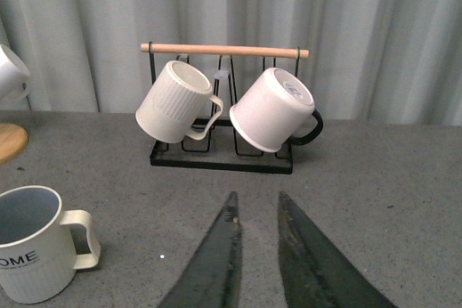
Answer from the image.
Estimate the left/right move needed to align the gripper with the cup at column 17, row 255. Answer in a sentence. The horizontal offset in the image from the tool tip to the cup at column 17, row 255 is 19.4 centimeters left.
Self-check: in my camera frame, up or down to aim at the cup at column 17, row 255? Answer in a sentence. In the camera picture, the jaws need to travel toward the cup at column 17, row 255 by going down.
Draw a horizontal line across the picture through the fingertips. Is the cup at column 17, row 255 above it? No.
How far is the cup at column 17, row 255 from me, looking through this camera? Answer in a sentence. Looking through the camera, the cup at column 17, row 255 is about 32.2 centimeters away.
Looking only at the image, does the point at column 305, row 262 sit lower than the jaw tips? Yes.
